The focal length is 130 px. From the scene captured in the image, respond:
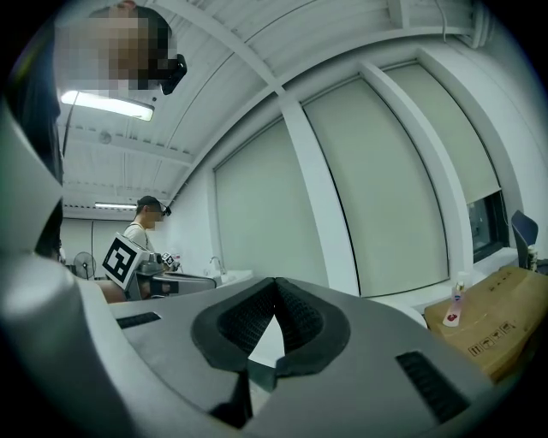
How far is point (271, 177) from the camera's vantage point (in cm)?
148.6

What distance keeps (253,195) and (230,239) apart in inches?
30.30

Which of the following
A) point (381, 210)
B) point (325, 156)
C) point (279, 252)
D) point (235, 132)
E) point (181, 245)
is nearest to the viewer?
point (381, 210)

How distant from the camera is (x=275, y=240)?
1.421 meters

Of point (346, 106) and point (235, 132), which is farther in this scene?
point (235, 132)

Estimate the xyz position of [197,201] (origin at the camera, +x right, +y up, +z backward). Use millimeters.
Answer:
(-1509, 306, -2297)

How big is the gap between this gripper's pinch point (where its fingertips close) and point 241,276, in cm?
145.6

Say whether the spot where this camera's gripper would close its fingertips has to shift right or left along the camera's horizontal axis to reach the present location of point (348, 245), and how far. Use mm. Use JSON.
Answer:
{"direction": "right", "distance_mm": 547}

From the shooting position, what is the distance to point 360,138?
0.937 m

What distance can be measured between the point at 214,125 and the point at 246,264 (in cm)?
214.5

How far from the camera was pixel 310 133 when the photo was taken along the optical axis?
1.049 meters

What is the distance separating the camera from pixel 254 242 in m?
1.596

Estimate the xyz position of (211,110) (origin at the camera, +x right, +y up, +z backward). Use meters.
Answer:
(-0.871, 1.479, -1.390)

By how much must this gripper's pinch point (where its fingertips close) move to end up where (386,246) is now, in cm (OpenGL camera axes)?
(89.7, -18.4, -72.0)

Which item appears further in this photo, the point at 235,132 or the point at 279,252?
the point at 235,132

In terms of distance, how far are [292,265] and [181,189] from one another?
10.919 feet

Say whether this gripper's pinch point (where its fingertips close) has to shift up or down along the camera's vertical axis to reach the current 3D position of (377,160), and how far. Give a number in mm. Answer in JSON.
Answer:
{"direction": "up", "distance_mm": 530}

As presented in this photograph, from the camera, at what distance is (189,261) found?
8.646ft

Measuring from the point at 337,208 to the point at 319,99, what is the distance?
1.298m

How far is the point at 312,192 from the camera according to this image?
40.81 inches

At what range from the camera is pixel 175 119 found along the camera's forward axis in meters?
1.308

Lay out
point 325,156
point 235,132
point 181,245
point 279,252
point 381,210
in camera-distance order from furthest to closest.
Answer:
1. point 181,245
2. point 235,132
3. point 279,252
4. point 325,156
5. point 381,210

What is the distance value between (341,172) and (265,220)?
0.945 metres

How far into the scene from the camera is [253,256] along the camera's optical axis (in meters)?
1.608

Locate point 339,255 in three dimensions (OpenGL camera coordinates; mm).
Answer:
(491, -290, -898)

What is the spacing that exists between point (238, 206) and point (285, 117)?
4.192ft

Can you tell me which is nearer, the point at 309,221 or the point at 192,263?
the point at 309,221
